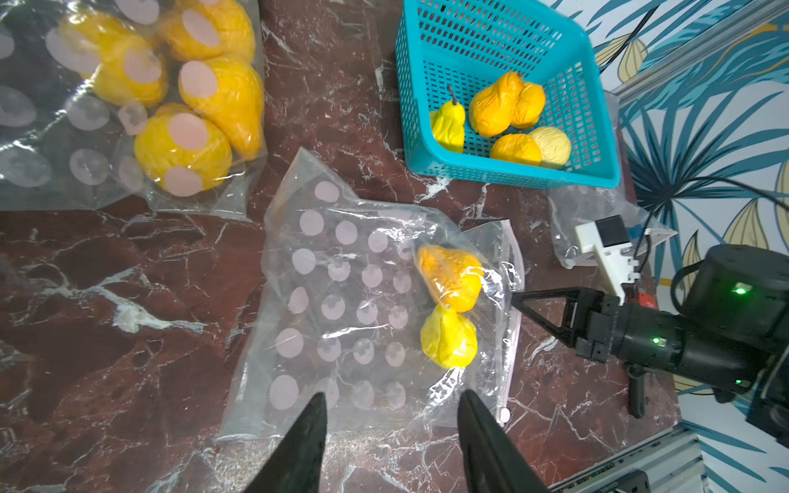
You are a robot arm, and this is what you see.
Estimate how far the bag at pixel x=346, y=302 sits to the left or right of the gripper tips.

left 5 centimeters

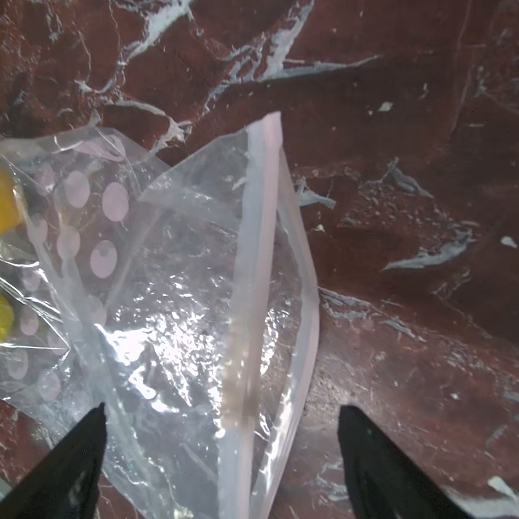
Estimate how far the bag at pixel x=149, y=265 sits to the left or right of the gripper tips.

left 5 centimeters

